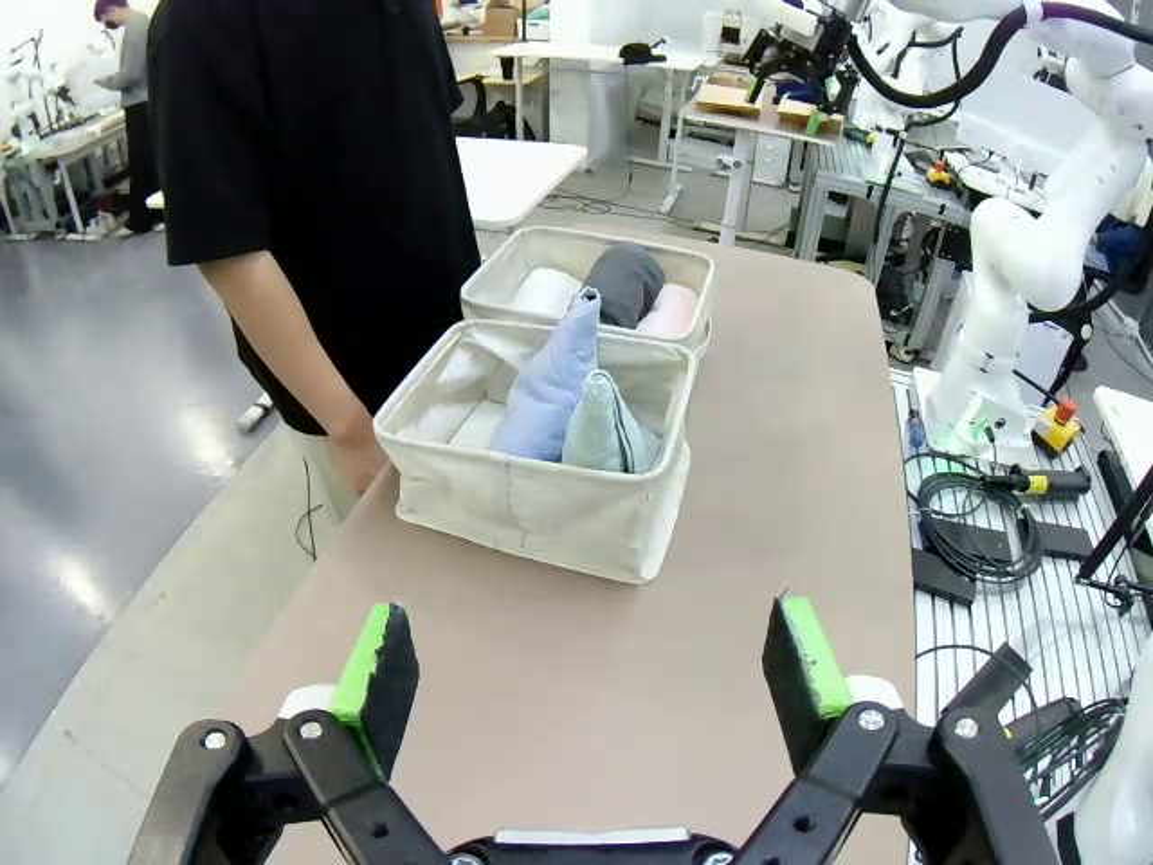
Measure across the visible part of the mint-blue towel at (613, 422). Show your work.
True size ≈ 6.9 cm
Edges: (606, 471), (619, 391)
Size in the image = √((619 - 606)² + (471 - 391)²) = 81 px
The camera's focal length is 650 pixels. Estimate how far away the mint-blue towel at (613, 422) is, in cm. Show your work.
Distance from the camera = focal length × true size / size in the image = 650 × 6.9 / 81 = 55.4 cm
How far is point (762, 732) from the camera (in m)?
0.50
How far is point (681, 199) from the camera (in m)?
3.65
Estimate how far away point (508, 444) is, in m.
0.63
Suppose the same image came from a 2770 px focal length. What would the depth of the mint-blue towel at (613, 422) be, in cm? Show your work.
Distance from the camera = focal length × true size / size in the image = 2770 × 6.9 / 81 = 236.0 cm
